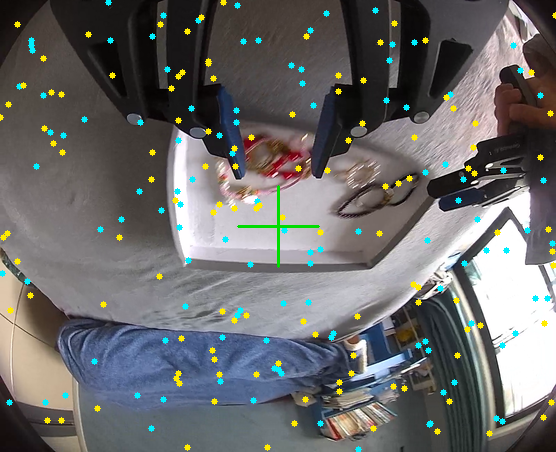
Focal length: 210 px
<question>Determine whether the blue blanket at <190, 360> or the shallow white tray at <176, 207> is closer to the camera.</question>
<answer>The shallow white tray</answer>
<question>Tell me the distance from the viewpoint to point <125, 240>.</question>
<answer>25.5cm</answer>
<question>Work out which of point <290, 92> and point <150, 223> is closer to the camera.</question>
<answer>Point <290, 92></answer>
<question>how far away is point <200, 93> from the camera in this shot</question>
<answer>6.2cm</answer>
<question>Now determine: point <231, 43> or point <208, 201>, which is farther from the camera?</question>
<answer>Point <208, 201></answer>
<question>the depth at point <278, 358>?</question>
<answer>78.2cm</answer>
